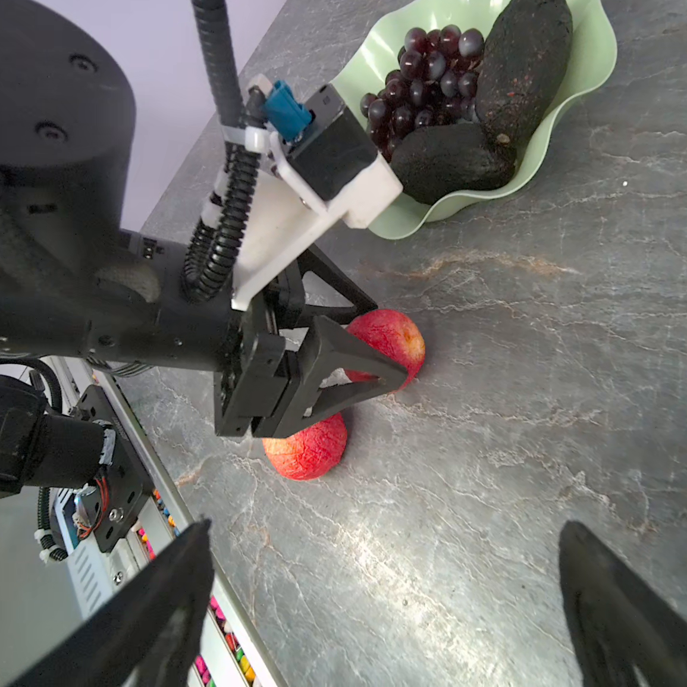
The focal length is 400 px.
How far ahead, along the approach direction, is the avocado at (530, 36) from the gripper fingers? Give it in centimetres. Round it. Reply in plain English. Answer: Around 21 cm forward.
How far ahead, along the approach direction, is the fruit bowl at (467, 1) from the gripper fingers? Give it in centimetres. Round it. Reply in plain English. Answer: Around 33 cm forward.
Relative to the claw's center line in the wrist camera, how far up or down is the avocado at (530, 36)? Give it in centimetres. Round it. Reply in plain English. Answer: I'd say 12 cm up.
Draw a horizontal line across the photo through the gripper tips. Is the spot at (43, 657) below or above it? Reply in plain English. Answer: The spot at (43, 657) appears below the gripper tips in the photo.
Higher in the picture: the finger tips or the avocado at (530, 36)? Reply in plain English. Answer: The avocado at (530, 36) is higher in the picture.
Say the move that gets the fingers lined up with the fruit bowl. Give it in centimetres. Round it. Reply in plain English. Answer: Adjust 7 cm right and 16 cm up.
